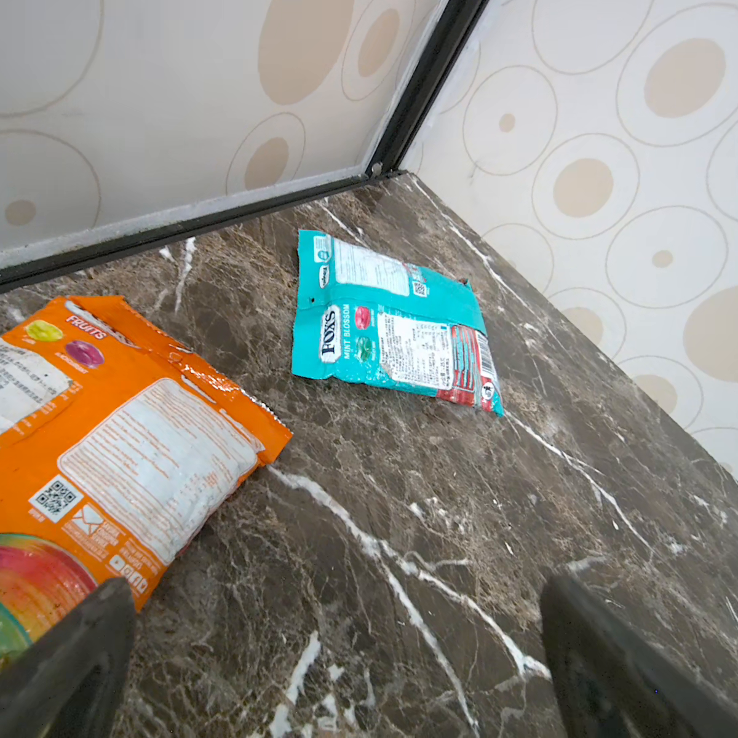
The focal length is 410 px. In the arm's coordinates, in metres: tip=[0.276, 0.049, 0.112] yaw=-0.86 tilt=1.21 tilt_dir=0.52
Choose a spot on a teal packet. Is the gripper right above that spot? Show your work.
Teal packet: at (390, 320)
Spot straight below the gripper: (220, 662)
Offset right in the image: about 0.081 m
Offset up in the image: about 0.193 m
Image right, in the arm's axes = (cos(yaw), sin(yaw)) = (cos(-0.86), sin(-0.86)) = (0.652, -0.758)
Image up, in the arm's axes = (-sin(yaw), cos(yaw)) = (0.758, 0.652)
Move = offset right * image right + offset up * image up = 0.081 * (0.652, -0.758) + 0.193 * (0.758, 0.652) = (0.199, 0.064) m
Target = tip + move = (0.276, 0.049) + (0.199, 0.064) = (0.475, 0.113) m
Distance to move = sqrt(0.199^2 + 0.064^2) = 0.209 m
Lined up (within 0.02 m)? 0.209 >= 0.02, so no
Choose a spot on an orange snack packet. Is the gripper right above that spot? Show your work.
Orange snack packet: at (8, 459)
Spot straight below the gripper: (220, 662)
Offset right in the image: about -0.092 m
Offset up in the image: about 0.048 m
Image right, in the arm's axes = (cos(yaw), sin(yaw)) = (cos(-0.86), sin(-0.86)) = (0.652, -0.758)
Image up, in the arm's axes = (-sin(yaw), cos(yaw)) = (0.758, 0.652)
Move = offset right * image right + offset up * image up = -0.092 * (0.652, -0.758) + 0.048 * (0.758, 0.652) = (-0.024, 0.101) m
Target = tip + move = (0.276, 0.049) + (-0.024, 0.101) = (0.252, 0.150) m
Distance to move = sqrt((-0.024)^2 + 0.101^2) = 0.104 m
Lined up (within 0.02 m)? 0.104 >= 0.02, so no
